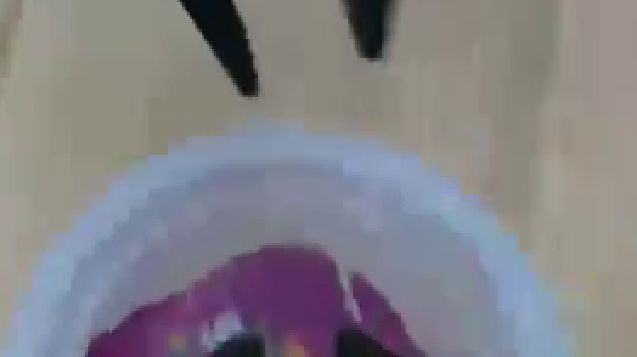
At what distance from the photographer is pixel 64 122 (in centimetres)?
24.1

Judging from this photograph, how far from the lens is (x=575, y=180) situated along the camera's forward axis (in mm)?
248

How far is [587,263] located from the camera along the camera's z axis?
240 millimetres

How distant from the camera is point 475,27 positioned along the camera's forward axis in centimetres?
26.1

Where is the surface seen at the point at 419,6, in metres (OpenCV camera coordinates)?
(0.031, -0.054, 0.262)

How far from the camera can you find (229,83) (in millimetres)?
248

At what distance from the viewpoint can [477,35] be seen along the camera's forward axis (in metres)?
0.260

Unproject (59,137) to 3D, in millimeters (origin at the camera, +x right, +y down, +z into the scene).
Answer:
(-81, -13, 239)

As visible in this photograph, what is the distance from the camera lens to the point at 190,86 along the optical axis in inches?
9.73

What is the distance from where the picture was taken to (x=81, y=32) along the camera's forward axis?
9.85 inches

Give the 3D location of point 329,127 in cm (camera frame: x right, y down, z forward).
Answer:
(0.3, -1.5, 24.6)

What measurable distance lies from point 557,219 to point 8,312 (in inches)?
6.50

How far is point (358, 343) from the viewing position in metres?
0.100
